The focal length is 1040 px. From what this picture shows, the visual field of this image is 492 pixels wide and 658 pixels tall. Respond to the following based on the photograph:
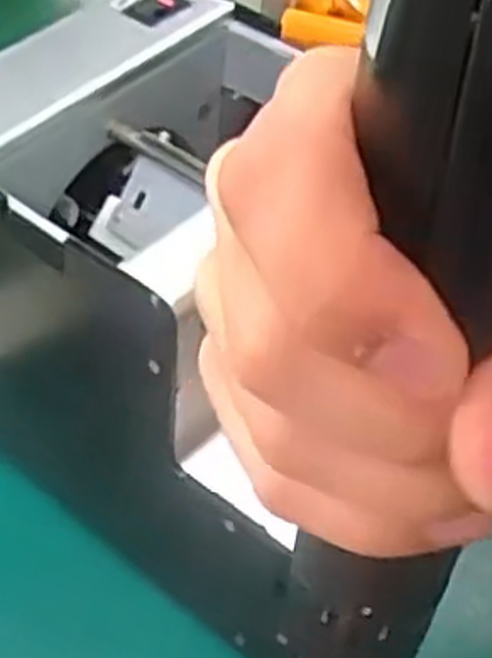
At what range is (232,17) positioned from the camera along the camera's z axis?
0.367 m

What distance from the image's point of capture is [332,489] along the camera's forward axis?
0.595ft

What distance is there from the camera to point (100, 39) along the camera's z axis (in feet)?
1.141

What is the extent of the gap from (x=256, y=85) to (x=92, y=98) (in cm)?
6.6

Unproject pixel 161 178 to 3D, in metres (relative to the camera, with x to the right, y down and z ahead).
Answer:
(-0.027, -0.048, 0.336)

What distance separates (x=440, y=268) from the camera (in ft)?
0.551

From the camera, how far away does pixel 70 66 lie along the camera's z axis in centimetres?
33.8

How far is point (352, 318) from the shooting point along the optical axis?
14.8 centimetres

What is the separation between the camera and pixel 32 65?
334mm

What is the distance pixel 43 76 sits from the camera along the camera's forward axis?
333mm

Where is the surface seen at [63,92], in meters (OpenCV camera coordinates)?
(-0.058, -0.075, 0.333)

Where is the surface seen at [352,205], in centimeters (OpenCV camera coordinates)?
(1.5, -1.7, 15.0)

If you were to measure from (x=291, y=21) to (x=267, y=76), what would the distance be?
0.256 m

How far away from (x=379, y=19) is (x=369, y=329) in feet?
0.137

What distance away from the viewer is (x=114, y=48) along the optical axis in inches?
13.69
